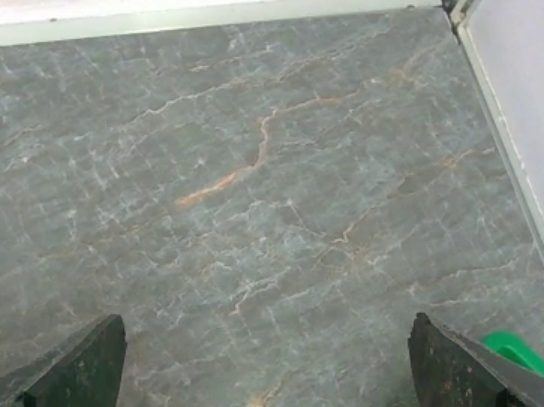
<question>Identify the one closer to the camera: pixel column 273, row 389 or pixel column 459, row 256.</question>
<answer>pixel column 273, row 389</answer>
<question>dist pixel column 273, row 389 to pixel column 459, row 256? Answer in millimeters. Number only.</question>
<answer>190</answer>
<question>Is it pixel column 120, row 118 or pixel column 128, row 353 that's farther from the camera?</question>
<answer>pixel column 120, row 118</answer>
